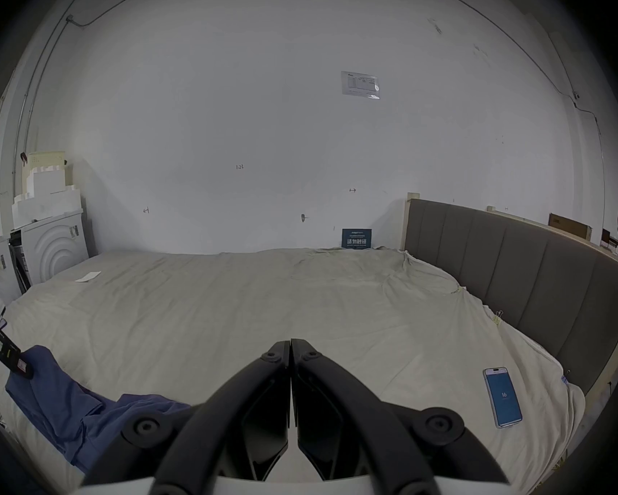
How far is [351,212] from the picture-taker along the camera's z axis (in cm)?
111.8

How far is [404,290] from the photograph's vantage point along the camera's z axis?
2.086 feet

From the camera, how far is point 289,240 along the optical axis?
44.53 inches

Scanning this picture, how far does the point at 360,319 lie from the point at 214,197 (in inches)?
37.41

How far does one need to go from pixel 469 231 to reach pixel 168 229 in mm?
1486

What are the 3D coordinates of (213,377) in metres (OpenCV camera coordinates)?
(-0.179, 0.251, 0.315)

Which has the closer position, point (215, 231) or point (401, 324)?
point (401, 324)

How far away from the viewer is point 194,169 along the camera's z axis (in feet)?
3.19

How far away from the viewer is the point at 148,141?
0.88 meters

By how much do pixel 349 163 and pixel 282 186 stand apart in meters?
0.38

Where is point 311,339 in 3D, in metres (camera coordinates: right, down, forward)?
(0.008, 0.211, 0.443)

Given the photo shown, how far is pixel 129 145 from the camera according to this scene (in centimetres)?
86.3

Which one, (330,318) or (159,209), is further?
(159,209)

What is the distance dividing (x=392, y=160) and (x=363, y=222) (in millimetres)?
399

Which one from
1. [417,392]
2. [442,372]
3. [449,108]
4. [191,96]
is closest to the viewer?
[417,392]

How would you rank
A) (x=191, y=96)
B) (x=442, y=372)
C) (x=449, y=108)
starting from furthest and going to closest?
(x=449, y=108)
(x=191, y=96)
(x=442, y=372)

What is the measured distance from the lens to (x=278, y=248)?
1.14 metres

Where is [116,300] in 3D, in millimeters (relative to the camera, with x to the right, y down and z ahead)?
(-656, 181, 479)

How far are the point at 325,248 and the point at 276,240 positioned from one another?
0.914 ft

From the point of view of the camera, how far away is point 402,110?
3.171ft

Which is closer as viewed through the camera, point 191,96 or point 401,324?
point 401,324

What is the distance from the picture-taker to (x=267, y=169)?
101.7 centimetres

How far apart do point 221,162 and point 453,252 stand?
1167 millimetres
